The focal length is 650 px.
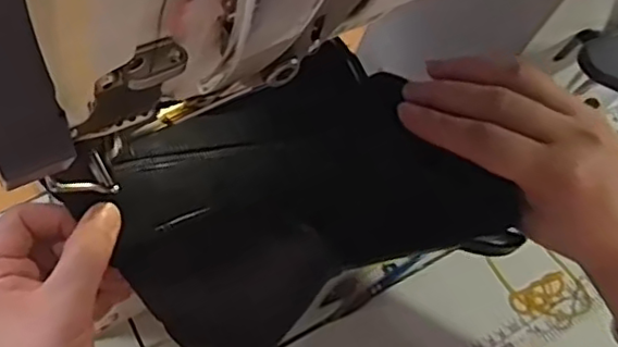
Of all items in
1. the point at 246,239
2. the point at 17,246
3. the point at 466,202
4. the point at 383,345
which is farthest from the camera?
the point at 383,345

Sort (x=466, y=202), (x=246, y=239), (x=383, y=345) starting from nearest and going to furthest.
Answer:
(x=246, y=239) < (x=466, y=202) < (x=383, y=345)

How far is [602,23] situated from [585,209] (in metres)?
0.121

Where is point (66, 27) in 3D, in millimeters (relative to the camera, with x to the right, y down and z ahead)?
(-60, -36, 150)

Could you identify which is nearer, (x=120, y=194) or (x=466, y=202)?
(x=120, y=194)

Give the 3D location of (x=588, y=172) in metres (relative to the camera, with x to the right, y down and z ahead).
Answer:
(0.126, -0.003, 0.340)

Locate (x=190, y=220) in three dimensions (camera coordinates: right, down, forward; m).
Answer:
(-0.058, 0.022, 0.315)

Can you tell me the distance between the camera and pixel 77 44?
15.9cm

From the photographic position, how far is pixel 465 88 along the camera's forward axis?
1.183 feet

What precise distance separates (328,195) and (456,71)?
0.103 m

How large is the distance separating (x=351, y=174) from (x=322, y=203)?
0.022m

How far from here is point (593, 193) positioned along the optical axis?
34.5 centimetres

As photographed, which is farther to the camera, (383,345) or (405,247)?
(383,345)

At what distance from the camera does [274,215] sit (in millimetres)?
328

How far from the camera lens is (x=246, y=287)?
0.327 m

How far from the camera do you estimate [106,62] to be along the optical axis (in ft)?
0.569

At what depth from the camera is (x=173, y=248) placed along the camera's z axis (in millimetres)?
310

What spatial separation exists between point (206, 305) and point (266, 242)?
0.137ft

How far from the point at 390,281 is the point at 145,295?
249 millimetres

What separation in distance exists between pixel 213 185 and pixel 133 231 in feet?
0.148

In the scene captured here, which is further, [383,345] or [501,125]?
[383,345]

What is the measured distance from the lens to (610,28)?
1.348ft

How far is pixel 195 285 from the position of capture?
1.036 feet
